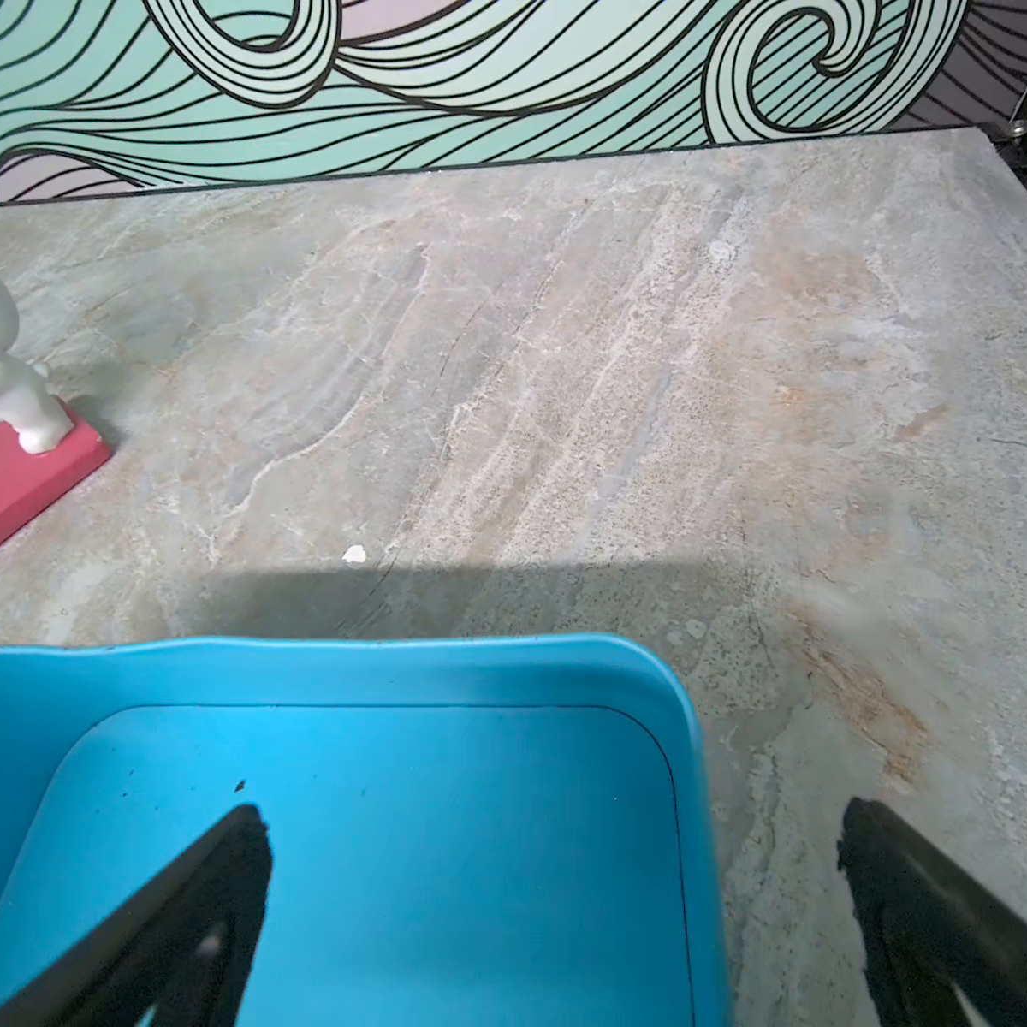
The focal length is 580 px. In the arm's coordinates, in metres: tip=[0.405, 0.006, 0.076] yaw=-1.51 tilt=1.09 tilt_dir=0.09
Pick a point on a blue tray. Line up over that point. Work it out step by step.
Blue tray: at (331, 666)
Spot straight below the gripper: (563, 879)
Error right in the image ≈ -0.055 m
Error up in the image ≈ 0.039 m
Image right, in the arm's axes = (cos(yaw), sin(yaw)) = (cos(-1.51), sin(-1.51)) = (0.061, -0.998)
Image up, in the arm's axes = (-sin(yaw), cos(yaw)) = (0.998, 0.061)
Move = error right · image right + error up · image up = -0.055 · (0.061, -0.998) + 0.039 · (0.998, 0.061) = (0.036, 0.057) m
New position = tip + move = (0.405, 0.006) + (0.036, 0.057) = (0.441, 0.063) m
Distance to move = √(0.036² + 0.057²) = 0.067 m
Lined up before moving (within 0.02 m)? 0.067 ≥ 0.02, so no
